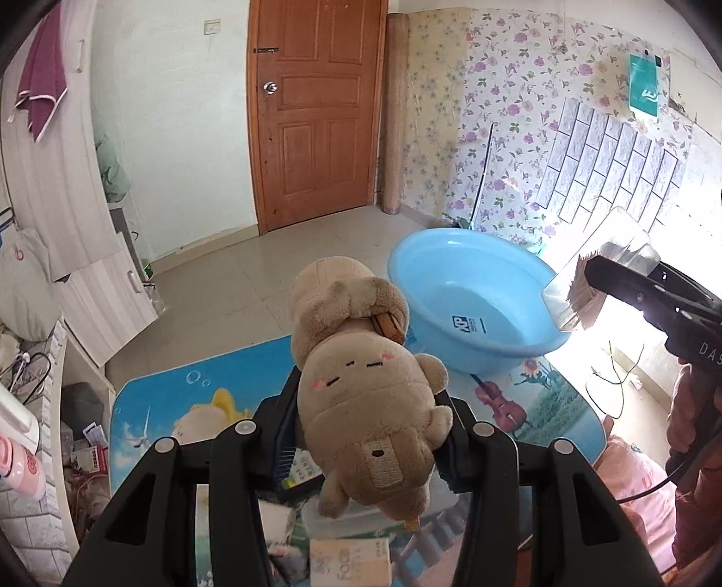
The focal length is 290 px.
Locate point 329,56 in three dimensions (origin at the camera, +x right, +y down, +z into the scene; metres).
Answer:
(-0.181, -1.356, 1.199)

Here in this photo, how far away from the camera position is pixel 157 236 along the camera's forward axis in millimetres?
1228

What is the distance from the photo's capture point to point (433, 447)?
0.073 m

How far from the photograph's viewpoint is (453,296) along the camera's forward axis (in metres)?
0.425

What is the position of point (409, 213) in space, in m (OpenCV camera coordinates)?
(0.337, -0.558, 1.909)

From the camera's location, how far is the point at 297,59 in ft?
3.674

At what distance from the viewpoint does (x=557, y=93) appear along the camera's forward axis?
0.798m

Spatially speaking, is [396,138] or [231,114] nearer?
[231,114]

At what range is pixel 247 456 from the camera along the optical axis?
2.57 inches

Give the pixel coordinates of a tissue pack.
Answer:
(352,564)

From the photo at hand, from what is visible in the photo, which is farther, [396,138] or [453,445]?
[396,138]

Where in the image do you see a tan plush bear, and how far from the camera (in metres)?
(361,387), 0.077 metres

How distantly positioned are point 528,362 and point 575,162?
1150 mm

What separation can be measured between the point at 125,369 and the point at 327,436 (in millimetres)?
1266

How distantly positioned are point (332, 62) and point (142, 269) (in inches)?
59.26

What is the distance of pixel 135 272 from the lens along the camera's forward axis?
77.2 centimetres

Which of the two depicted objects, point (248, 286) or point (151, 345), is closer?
point (151, 345)

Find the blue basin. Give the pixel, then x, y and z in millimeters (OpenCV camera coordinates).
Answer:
(472, 305), at (172, 18, 417)

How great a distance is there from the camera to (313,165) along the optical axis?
1.598 m

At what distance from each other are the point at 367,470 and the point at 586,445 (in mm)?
346
